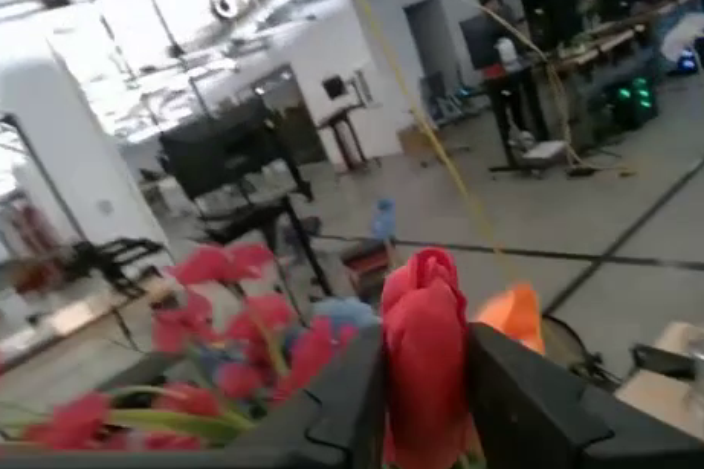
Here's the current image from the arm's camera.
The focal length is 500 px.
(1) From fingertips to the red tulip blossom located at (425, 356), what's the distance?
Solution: That's about 16 millimetres.
